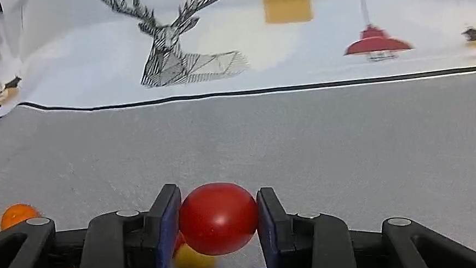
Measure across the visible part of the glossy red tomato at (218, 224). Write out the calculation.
Real size ~ 2.6 cm
Edges: (218, 182), (218, 256)
Apparent size = 256 - 182 = 74 px
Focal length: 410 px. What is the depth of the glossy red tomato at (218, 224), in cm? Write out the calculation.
Distance from the camera = focal length * real size / apparent size = 410 * 2.6 / 74 = 14.4 cm
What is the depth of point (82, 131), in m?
0.426
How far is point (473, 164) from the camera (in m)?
0.312
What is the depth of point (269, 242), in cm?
10.9
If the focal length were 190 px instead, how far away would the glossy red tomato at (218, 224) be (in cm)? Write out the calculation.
Distance from the camera = focal length * real size / apparent size = 190 * 2.6 / 74 = 6.7 cm
